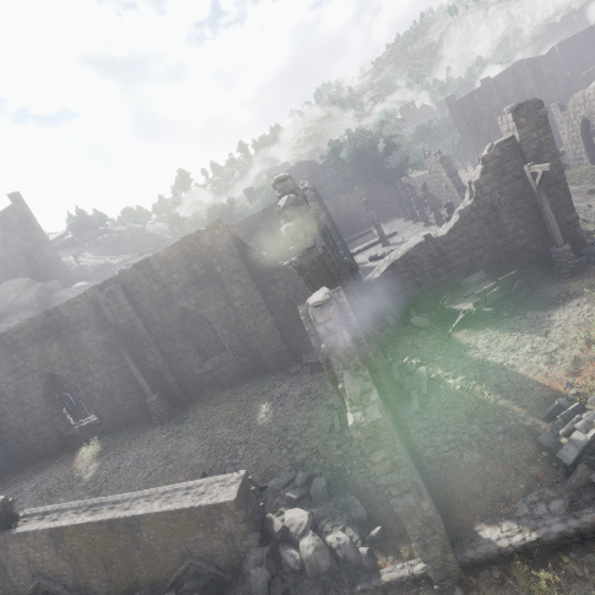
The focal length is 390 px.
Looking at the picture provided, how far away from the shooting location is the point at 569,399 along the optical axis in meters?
9.54

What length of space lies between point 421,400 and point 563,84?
5495cm

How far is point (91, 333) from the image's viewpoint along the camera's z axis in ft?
63.3

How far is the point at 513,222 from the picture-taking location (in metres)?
16.7

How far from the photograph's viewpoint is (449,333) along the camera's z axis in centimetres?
1453

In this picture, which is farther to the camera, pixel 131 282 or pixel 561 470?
pixel 131 282

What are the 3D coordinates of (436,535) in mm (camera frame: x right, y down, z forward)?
(2588, 4378, 7503)

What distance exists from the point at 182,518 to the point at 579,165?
37.9 meters

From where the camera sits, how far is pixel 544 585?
7014 mm

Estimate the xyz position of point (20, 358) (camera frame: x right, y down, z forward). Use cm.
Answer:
(-1325, 285, 1985)

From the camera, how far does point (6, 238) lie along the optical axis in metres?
48.6

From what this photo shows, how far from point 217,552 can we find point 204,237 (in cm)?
1175

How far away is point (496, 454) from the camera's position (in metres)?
9.38

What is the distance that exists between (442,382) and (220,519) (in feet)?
23.8

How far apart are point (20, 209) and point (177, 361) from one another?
43.0m

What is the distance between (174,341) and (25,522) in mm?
9185

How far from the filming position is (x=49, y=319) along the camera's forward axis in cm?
1920

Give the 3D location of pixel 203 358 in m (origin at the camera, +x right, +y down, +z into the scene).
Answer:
(-5.48, 3.50, 23.69)

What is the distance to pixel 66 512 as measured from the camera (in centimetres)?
1066

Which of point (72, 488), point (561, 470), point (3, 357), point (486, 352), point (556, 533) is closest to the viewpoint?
point (556, 533)

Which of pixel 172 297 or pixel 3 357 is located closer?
pixel 172 297

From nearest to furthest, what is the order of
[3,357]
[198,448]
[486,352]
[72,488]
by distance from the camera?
[486,352] → [198,448] → [72,488] → [3,357]

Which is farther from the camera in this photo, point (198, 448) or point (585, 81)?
point (585, 81)
